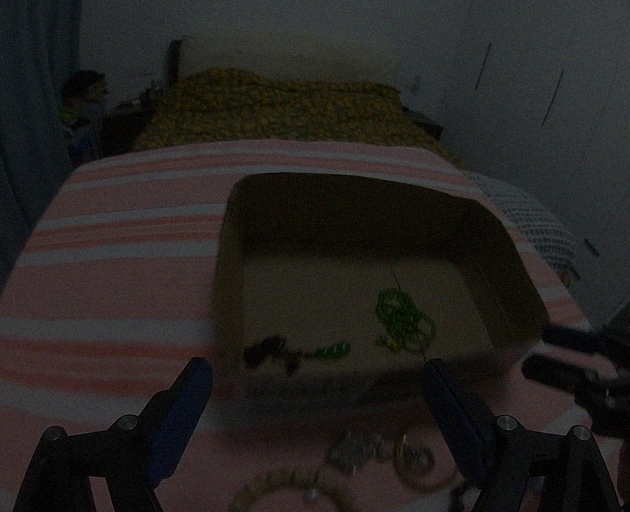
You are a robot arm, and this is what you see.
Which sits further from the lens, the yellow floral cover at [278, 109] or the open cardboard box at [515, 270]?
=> the yellow floral cover
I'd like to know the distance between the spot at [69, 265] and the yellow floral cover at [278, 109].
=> 156.8 cm
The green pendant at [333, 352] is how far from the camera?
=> 22.9 cm
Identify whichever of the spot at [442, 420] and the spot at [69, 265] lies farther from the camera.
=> the spot at [69, 265]
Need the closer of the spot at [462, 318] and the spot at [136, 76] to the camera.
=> the spot at [462, 318]
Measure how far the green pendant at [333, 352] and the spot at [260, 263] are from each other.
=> 11.4 cm
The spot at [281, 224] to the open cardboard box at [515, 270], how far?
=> 24.4 cm
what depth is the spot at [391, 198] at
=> 29.7 cm
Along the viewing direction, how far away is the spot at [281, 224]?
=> 29.3 cm
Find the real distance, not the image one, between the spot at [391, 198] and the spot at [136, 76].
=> 208.5 cm
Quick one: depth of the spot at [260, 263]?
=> 28.7 cm
